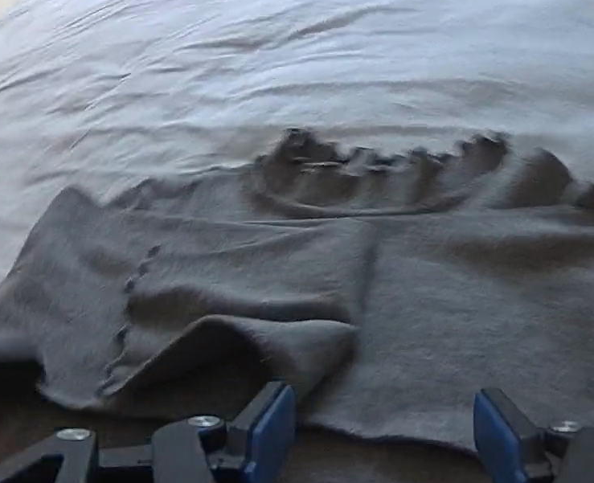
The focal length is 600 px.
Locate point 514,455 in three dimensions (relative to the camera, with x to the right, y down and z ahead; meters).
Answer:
(0.034, 0.035, 0.087)

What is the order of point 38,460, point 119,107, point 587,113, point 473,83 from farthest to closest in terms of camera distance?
point 119,107 → point 473,83 → point 587,113 → point 38,460

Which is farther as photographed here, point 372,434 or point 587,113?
point 587,113

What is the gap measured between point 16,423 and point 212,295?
0.116 metres

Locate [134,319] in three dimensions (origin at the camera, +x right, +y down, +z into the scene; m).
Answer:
(-0.079, 0.037, 0.280)

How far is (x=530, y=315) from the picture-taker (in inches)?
8.97

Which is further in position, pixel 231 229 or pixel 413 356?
pixel 231 229

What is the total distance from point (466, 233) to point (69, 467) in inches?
9.03

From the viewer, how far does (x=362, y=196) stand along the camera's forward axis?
32.4cm

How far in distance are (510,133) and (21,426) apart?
0.318m

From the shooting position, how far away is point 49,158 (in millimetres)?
494

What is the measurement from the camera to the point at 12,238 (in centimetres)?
39.8

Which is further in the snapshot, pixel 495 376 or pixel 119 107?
pixel 119 107

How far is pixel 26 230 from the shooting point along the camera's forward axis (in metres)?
0.403

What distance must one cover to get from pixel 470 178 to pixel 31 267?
0.254m

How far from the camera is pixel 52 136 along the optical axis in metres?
0.533

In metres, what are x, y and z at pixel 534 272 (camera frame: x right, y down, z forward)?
(0.102, 0.013, 0.243)

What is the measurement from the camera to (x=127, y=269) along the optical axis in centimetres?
31.8

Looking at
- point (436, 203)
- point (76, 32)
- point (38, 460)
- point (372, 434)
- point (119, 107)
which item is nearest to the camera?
point (38, 460)

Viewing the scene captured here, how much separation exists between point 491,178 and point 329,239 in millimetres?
92

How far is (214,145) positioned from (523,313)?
0.884ft

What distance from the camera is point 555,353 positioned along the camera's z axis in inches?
8.31

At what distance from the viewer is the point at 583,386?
0.641 ft
